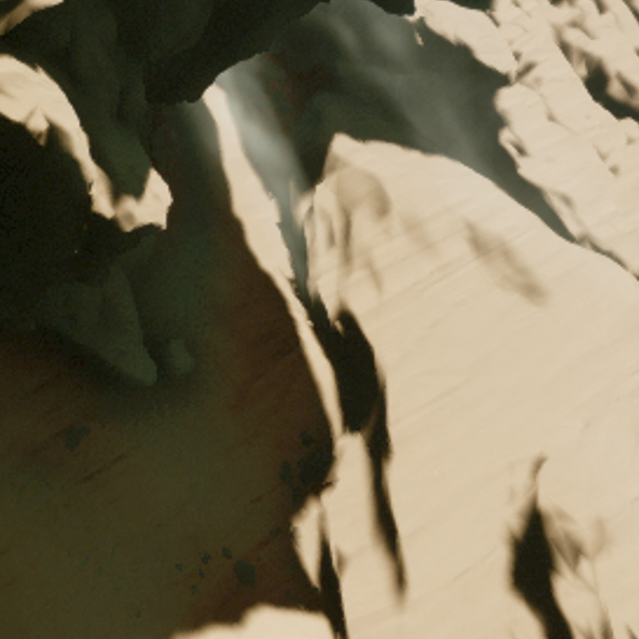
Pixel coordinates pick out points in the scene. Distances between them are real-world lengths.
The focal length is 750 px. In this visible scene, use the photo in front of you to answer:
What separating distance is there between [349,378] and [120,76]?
19.3 m

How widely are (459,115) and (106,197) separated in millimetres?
31193

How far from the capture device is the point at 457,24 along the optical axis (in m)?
36.9

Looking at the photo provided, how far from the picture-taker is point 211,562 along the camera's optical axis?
85.2 feet

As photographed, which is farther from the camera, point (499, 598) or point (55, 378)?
point (499, 598)

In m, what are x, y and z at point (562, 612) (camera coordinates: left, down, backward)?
(-6.88, 8.20, -25.59)

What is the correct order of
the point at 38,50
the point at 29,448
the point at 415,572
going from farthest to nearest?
1. the point at 415,572
2. the point at 29,448
3. the point at 38,50

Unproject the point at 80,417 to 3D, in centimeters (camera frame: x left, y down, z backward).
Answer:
(744, 292, -2334)

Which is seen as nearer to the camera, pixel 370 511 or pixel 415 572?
pixel 415 572

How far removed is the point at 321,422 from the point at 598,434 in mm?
9656

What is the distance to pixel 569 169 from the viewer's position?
3720 centimetres

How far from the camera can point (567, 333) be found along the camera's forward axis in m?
31.9

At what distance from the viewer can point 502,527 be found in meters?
27.7

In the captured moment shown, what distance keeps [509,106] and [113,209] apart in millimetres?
28503

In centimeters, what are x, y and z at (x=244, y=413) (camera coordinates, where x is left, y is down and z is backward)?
(298, 330, -2939)

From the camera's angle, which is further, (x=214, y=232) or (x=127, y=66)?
(x=214, y=232)

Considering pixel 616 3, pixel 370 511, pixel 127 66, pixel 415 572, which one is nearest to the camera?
pixel 127 66

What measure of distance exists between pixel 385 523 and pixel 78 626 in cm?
1088

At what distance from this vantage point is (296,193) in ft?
120

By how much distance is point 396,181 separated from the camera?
33.5 meters

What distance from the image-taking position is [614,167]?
4115 cm

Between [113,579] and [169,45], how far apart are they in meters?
15.4

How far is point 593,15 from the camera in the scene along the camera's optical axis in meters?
43.1
